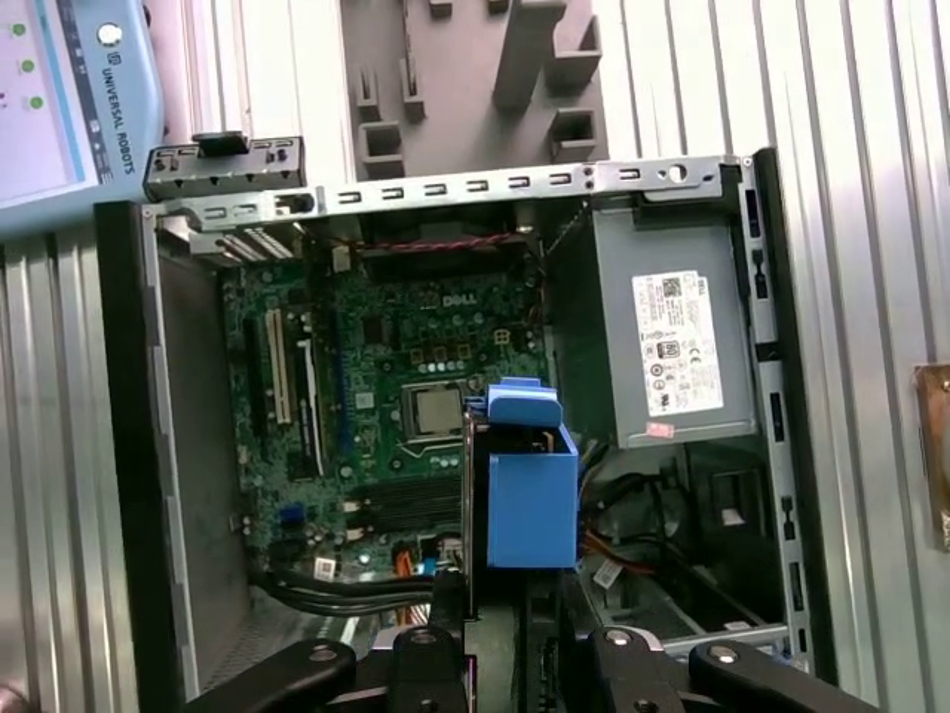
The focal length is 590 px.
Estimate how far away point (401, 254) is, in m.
0.32
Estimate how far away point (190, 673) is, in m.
0.29
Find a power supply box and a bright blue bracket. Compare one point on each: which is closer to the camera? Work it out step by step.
Power supply box: pixel (653, 327), depth ≈ 32.3 cm
Bright blue bracket: pixel (530, 483), depth ≈ 12.8 cm
Depths: 12.8 < 32.3
Closer: bright blue bracket
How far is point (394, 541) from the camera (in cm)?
44.3
